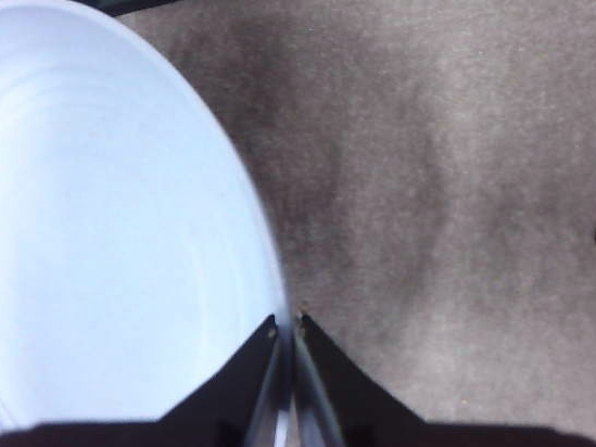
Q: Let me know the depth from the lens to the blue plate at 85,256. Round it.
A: Approximately 18cm.
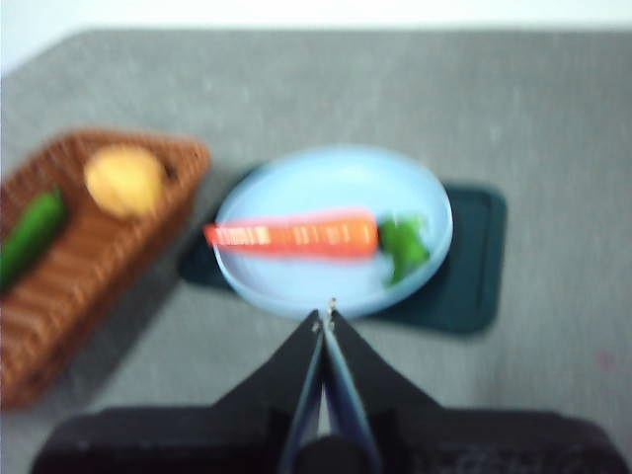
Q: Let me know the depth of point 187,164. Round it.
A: Approximately 42cm.
